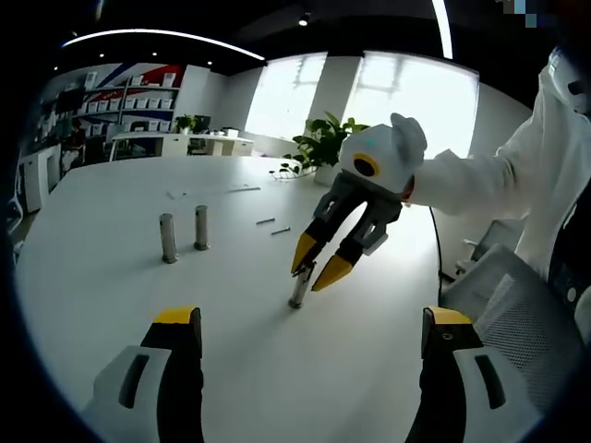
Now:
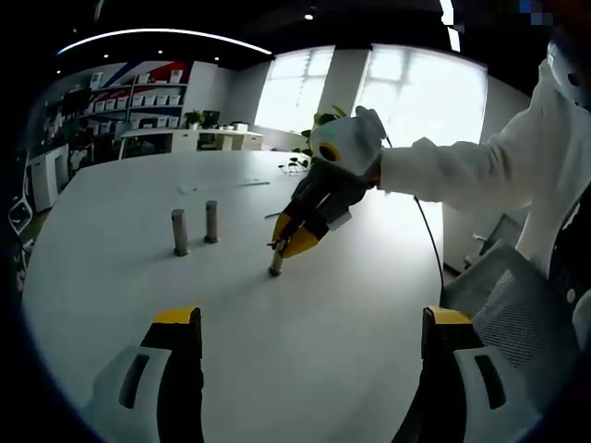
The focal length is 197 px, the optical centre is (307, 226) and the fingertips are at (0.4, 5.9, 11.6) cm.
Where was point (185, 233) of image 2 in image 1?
[173, 239]
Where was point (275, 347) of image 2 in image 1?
[274, 359]
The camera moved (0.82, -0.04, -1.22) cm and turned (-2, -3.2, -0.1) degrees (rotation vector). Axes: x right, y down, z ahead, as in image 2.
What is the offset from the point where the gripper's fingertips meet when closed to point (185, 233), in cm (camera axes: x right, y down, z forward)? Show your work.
Match in image 1: (173, 239)
Lens distortion: too large to triangulate
Depth ≈ 23.6 cm
Right of the camera ≈ -17.1 cm
Down from the camera ≈ 1.1 cm
From the fingertips = (right, down, depth) − fingertips = (-17.1, 1.1, 23.6) − (0.4, 5.9, 11.6) = (-17.5, -4.8, 12.0) cm
Between the fingers? no
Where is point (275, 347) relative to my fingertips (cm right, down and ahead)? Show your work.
Match in image 1: (274, 359)
Lens distortion: too large to triangulate
Depth ≈ 16.9 cm
Right of the camera ≈ -3.2 cm
Down from the camera ≈ 12.2 cm
From the fingertips = (right, down, depth) − fingertips = (-3.2, 12.2, 16.9) − (0.4, 5.9, 11.6) = (-3.6, 6.3, 5.3) cm
Between the fingers? no
